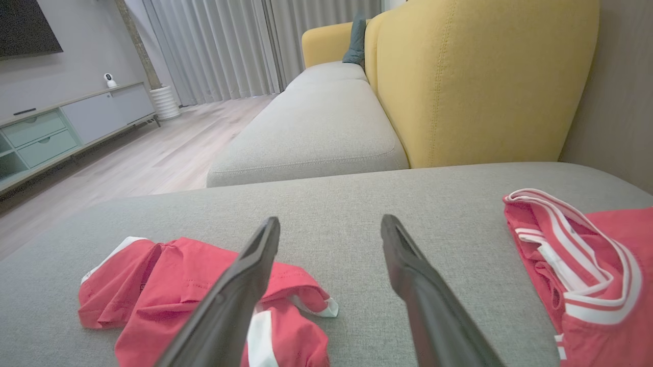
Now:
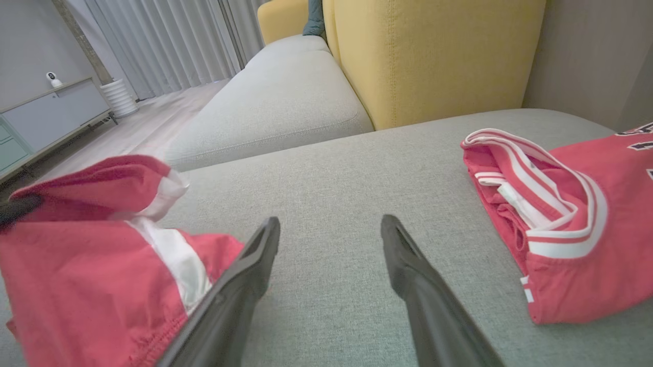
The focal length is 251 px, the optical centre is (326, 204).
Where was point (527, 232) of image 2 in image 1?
[564, 294]
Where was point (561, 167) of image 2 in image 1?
[599, 235]
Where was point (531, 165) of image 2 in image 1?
[571, 230]
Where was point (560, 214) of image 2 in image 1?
[596, 280]
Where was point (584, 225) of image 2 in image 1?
[619, 295]
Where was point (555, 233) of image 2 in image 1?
[591, 299]
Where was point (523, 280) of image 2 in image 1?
[557, 338]
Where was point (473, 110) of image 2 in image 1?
[510, 158]
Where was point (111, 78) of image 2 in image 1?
[160, 84]
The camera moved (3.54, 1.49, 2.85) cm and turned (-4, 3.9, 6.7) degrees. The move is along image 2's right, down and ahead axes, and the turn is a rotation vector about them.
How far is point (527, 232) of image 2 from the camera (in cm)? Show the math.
Match in image 1: (564, 294)
Lens distortion: too large to triangulate
Depth by eye ~ 17.1 cm
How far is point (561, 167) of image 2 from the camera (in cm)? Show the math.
Match in image 1: (599, 235)
Lens distortion: too large to triangulate
Depth by eye ~ 20.4 cm
